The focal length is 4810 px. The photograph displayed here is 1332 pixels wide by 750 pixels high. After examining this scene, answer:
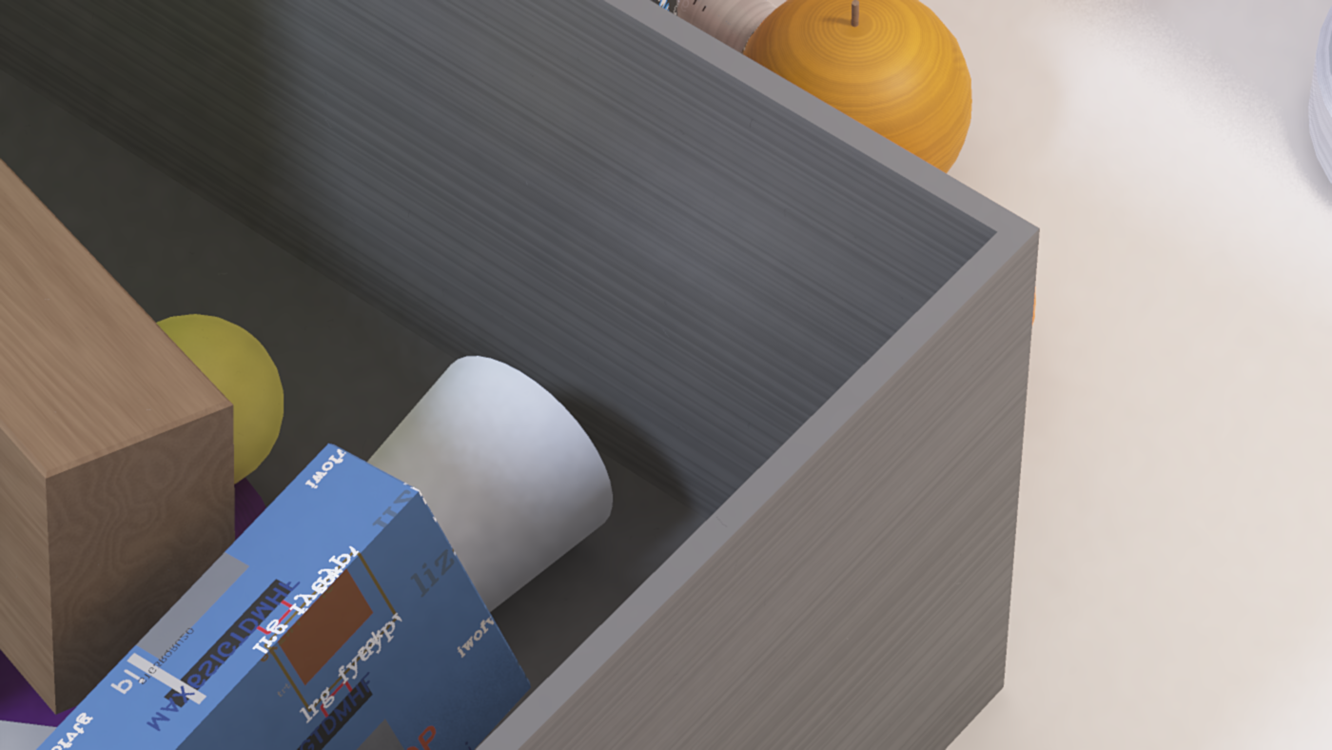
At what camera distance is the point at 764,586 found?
1.311 metres

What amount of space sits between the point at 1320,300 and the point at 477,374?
0.980 feet

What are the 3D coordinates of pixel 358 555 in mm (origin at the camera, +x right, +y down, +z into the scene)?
(-82, 48, 1287)

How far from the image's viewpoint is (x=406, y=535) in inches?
51.09

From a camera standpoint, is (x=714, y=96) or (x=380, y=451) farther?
(x=380, y=451)

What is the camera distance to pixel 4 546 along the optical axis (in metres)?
1.323

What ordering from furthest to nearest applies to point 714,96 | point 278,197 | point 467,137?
1. point 278,197
2. point 467,137
3. point 714,96

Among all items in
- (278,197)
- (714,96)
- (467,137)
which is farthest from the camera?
(278,197)

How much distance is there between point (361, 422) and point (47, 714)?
15.1 centimetres

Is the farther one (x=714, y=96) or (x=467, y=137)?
(x=467, y=137)

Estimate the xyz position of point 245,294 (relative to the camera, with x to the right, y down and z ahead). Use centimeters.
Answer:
(-14.1, -2.7, 161.3)

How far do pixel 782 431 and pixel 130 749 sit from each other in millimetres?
292

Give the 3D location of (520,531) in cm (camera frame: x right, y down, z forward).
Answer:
(-4.5, 4.8, 148.8)

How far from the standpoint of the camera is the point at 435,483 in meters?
1.479

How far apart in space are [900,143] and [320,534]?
356 mm

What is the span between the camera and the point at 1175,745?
1498mm

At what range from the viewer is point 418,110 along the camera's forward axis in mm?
1508

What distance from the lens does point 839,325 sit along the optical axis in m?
1.425

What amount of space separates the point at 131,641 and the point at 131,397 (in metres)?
0.075

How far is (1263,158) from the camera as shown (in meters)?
1.651

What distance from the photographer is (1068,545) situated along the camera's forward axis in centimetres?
154.7

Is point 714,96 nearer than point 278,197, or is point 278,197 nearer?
point 714,96

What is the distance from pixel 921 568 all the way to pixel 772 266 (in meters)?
0.102
